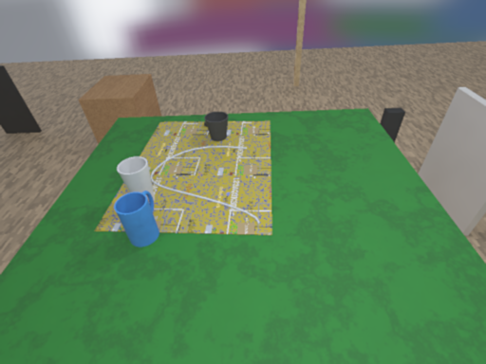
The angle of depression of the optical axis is 40°.
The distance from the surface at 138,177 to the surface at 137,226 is 13 cm.
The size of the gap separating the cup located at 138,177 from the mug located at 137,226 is 3 cm.
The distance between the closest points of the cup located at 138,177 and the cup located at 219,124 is 28 cm.
